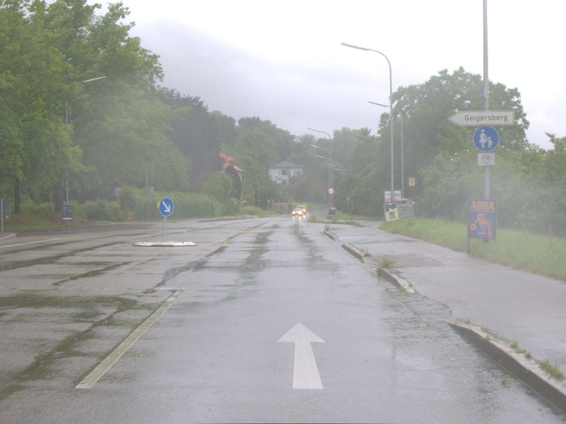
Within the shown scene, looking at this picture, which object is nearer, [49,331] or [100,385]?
[100,385]

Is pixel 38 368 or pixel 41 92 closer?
pixel 38 368

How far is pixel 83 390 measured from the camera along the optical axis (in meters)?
9.63

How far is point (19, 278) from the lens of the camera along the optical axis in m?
22.1

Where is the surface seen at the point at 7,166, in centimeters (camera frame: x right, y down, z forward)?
(-1421, -234, 6266)

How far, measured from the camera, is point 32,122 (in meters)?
56.9

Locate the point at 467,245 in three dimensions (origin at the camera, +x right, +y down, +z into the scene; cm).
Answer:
(454, 82, 2982)

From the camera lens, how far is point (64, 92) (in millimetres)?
59381

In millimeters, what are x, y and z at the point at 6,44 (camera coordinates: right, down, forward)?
(-13140, -7934, 57712)

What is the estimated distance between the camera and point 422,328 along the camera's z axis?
542 inches

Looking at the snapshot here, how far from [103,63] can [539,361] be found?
69.4 m

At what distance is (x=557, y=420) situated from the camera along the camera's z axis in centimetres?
835

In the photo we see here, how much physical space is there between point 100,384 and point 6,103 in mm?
49387

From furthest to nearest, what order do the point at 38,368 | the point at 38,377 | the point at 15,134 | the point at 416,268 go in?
the point at 15,134 → the point at 416,268 → the point at 38,368 → the point at 38,377

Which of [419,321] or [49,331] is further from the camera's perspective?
[419,321]

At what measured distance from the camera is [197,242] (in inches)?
1502

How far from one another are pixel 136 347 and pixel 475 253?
17.1 meters

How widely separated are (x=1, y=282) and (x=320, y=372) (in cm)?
1171

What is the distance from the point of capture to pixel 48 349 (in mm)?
11971

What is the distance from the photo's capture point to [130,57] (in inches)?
3033

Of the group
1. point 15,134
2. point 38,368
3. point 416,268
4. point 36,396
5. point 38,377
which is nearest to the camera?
point 36,396

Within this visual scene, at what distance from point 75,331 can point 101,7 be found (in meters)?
68.0

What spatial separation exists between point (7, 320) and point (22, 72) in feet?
145
